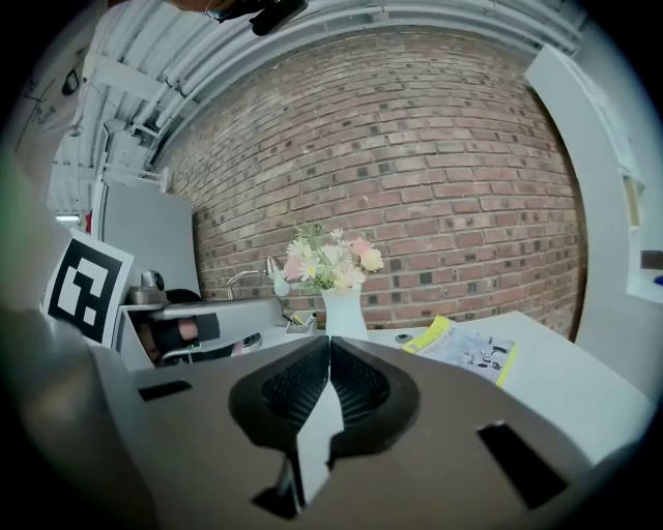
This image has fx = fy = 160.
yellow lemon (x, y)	No yellow lemon in this image
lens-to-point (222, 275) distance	765 mm
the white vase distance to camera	267 mm
